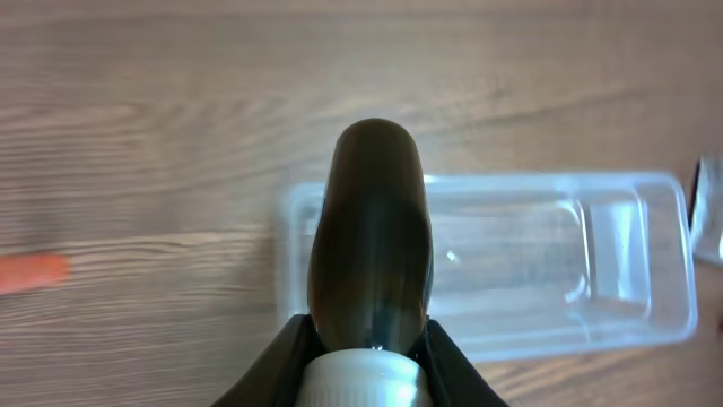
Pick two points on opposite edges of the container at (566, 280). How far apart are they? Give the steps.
True size ≈ 18.5 cm
Edge pixels: (559, 174), (563, 353)
Size in the image = √((563 - 559)² + (353 - 174)²) = 179 px
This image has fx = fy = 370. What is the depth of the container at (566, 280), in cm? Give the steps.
Depth = focal length × true size / size in the image = 370 × 18.5 / 179 = 38.2 cm
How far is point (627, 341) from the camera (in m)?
0.384
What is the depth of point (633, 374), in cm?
38.2
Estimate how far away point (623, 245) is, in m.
0.393
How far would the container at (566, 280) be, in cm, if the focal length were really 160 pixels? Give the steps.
Depth = focal length × true size / size in the image = 160 × 18.5 / 179 = 16.5 cm
